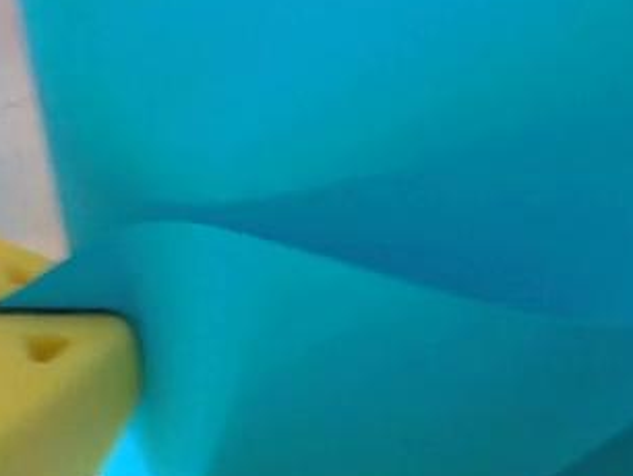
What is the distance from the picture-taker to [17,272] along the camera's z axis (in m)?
0.10

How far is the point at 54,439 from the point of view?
0.290 ft

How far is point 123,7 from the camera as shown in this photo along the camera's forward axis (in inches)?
3.63

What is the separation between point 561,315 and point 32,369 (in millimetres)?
56

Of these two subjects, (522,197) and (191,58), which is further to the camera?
(191,58)

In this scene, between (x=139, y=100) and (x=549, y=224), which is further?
(x=139, y=100)

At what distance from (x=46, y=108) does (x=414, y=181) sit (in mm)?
61

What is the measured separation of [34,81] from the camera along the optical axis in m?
0.11

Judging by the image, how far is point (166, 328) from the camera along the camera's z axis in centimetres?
9.8

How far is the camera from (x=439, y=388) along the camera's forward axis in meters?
0.07

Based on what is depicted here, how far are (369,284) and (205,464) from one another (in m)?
0.03

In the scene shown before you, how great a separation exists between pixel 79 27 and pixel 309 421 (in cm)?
5.5

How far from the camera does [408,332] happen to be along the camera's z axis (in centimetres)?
7.4

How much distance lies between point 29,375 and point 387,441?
0.131 ft

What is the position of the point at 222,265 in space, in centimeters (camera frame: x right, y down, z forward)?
(-1.0, 0.3, 8.8)

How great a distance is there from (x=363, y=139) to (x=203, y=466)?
0.148 ft

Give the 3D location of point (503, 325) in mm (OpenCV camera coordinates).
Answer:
(15, 7, 68)

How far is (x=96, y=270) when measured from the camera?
3.90 inches

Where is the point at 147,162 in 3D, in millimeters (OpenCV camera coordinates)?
(-20, -9, 96)

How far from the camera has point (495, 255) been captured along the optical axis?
0.07 m
